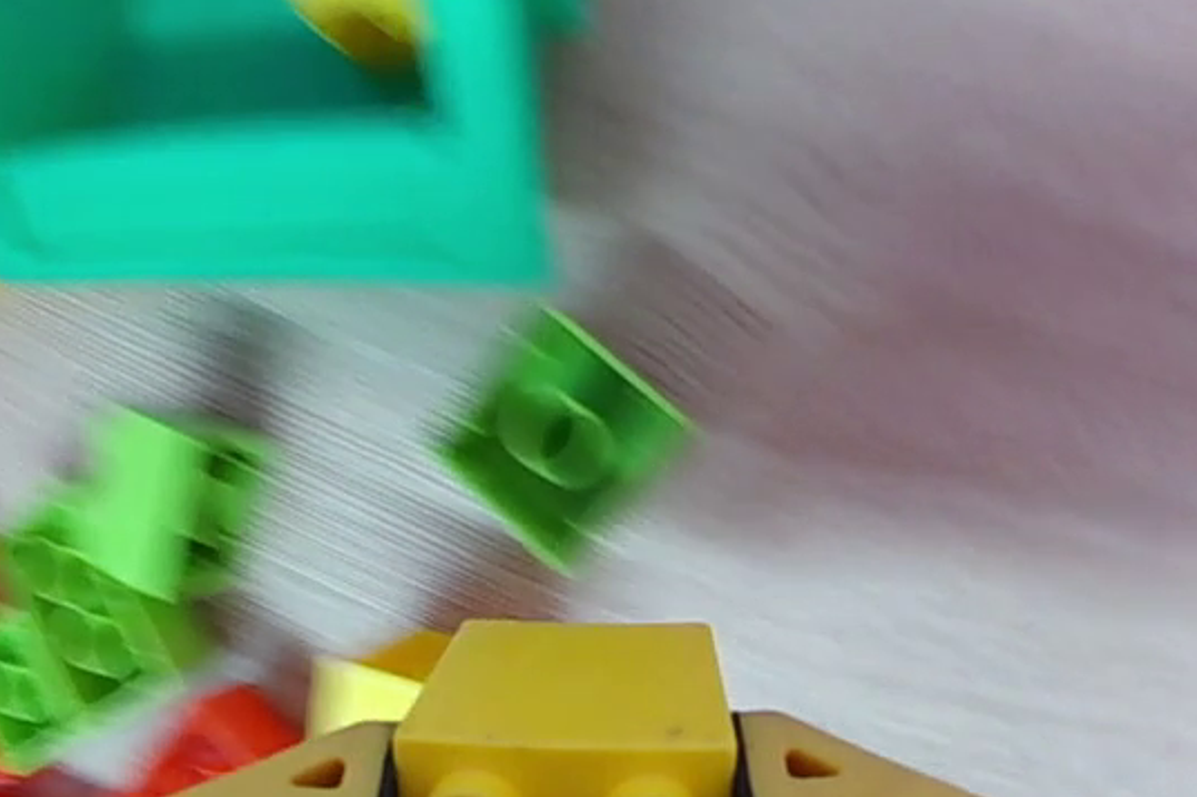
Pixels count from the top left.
If the gripper ignored the item closer to the image's top edge, which of the green lego located at (568, 431) or the small yellow studded plastic brick located at (563, 753) would it pick?
A: the green lego B: the small yellow studded plastic brick
Answer: B
Cutting away the image from the top down, is the small yellow studded plastic brick located at (563, 753) gone before the green lego located at (568, 431)?
A: no B: yes
Answer: A
Someone facing the camera is told to glance toward the green plastic bin located at (121, 108). With 12 o'clock straight ahead, should they glance nearer 9 o'clock or 3 o'clock?
A: 9 o'clock B: 3 o'clock
Answer: B
